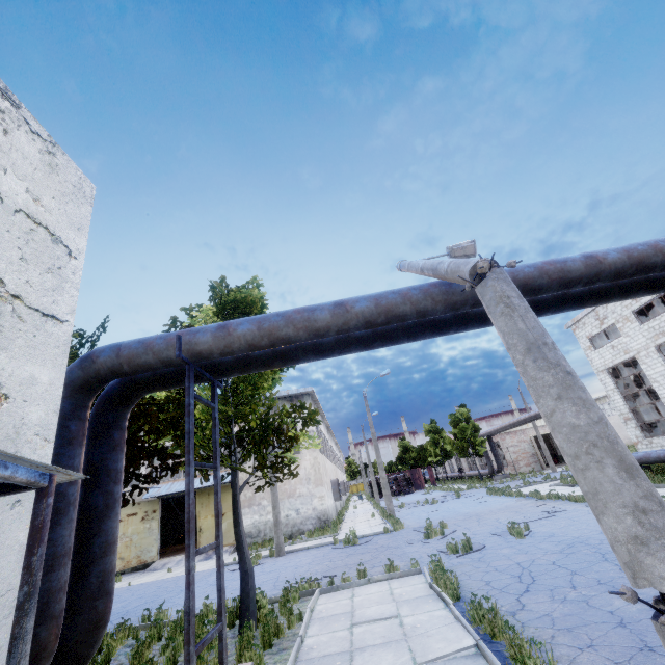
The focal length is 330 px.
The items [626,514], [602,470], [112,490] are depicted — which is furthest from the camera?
[112,490]

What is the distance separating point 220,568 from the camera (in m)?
4.93

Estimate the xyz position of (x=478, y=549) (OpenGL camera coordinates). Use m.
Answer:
(4.72, -7.00, -10.75)

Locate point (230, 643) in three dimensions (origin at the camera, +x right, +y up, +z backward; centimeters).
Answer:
(-224, -681, -728)

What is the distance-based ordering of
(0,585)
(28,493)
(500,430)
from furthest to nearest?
(500,430), (28,493), (0,585)

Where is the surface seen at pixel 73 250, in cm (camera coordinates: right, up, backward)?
(-383, 121, -491)

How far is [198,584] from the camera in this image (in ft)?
46.7

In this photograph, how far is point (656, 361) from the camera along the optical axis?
68.6 ft

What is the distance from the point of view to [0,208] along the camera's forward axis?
3.87 meters

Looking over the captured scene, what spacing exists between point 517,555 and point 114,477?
1041 centimetres

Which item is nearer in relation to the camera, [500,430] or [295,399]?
[295,399]

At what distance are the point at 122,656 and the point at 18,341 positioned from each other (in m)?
8.66

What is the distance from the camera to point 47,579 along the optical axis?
13.3 feet

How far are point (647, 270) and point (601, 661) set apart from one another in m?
5.59

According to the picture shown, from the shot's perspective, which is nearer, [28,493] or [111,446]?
[28,493]

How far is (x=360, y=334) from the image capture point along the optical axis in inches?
239

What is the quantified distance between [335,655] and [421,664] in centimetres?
166

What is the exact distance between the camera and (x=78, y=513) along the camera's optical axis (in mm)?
5152

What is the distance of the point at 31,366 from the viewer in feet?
12.7

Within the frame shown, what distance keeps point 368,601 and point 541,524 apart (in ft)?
27.3

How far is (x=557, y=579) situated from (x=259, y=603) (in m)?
7.28

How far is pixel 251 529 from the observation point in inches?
915

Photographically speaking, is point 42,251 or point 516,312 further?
point 42,251
